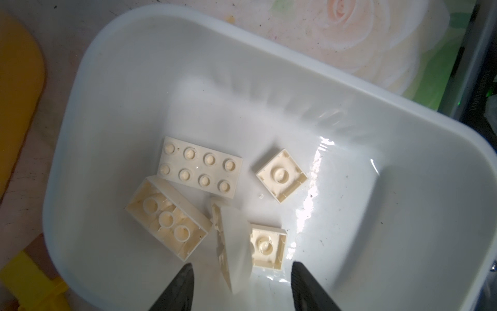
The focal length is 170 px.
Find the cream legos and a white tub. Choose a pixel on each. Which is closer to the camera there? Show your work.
Cream legos: at (200, 168), depth ~ 13.7 cm
White tub: at (89, 113), depth ~ 9.8 cm
Comparison: 9.8 < 13.7
Answer: white tub
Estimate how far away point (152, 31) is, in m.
0.090
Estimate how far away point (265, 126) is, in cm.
15.1
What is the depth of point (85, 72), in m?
0.089
